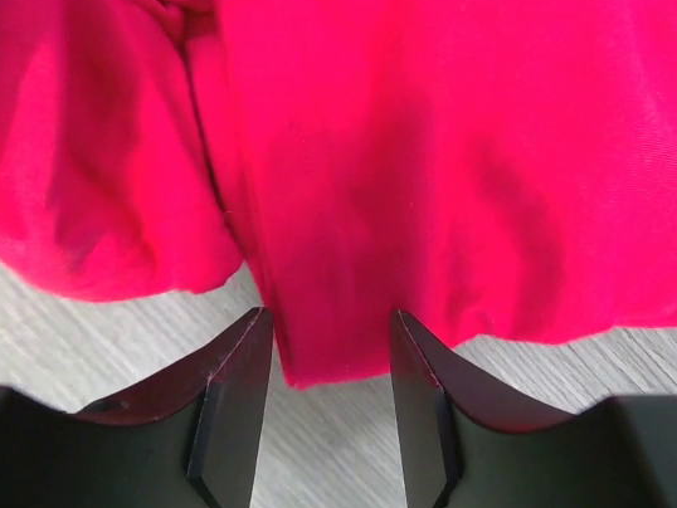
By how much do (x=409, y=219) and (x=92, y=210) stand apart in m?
0.081

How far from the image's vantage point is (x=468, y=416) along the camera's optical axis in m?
0.067

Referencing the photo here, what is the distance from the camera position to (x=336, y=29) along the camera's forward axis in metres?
0.133

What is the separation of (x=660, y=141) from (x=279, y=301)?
0.374ft

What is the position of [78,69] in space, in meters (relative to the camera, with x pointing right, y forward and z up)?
(-0.058, 0.108, 0.041)

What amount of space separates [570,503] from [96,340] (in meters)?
0.155

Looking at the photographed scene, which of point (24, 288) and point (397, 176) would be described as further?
point (24, 288)

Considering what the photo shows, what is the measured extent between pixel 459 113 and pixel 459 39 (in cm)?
1.9

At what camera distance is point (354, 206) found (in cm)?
14.2

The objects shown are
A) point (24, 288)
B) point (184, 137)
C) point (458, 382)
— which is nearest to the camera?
point (458, 382)

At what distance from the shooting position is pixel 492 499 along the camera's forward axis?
58 millimetres

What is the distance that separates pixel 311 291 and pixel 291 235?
17mm

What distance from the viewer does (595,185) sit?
133 mm

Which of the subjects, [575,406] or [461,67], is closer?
[461,67]

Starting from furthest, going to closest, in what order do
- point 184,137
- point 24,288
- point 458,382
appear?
point 24,288 → point 184,137 → point 458,382

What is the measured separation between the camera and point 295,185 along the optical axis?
0.459 feet

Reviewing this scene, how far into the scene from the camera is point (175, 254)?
0.414 feet

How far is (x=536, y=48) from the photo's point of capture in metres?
0.132

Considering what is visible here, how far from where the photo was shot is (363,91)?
137 millimetres

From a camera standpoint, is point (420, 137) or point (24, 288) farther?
point (24, 288)

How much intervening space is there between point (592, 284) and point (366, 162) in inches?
2.81

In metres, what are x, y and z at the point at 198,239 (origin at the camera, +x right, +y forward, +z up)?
(-0.037, 0.131, 0.004)

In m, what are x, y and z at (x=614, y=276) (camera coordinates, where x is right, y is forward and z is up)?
(0.078, 0.138, -0.006)
